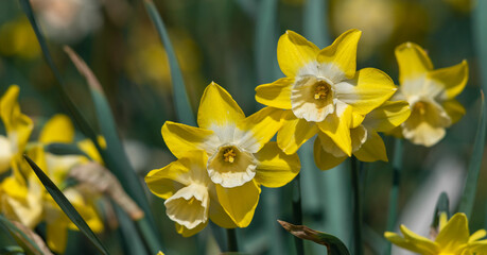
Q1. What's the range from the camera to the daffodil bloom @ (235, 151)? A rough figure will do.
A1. 0.38 meters

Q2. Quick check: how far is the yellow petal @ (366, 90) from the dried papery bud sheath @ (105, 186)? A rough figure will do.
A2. 0.17 meters

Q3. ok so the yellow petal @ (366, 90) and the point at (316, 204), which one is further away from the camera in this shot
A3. the point at (316, 204)

